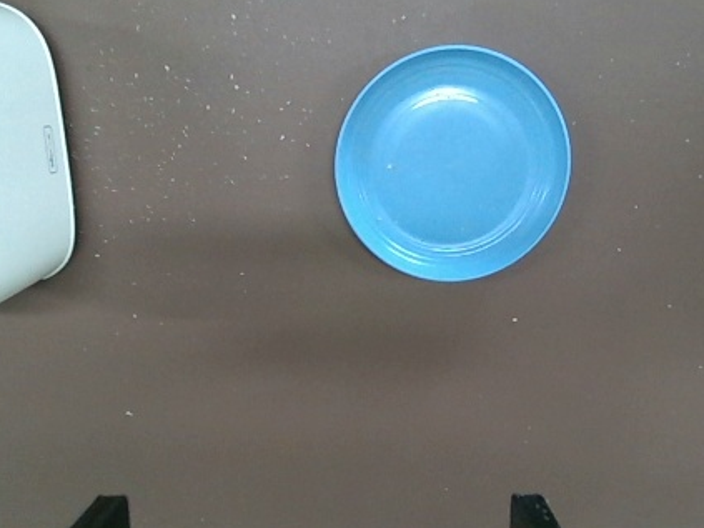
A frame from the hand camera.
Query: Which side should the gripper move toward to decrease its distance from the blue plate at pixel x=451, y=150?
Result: right
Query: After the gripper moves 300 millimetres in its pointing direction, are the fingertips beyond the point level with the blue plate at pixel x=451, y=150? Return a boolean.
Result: false
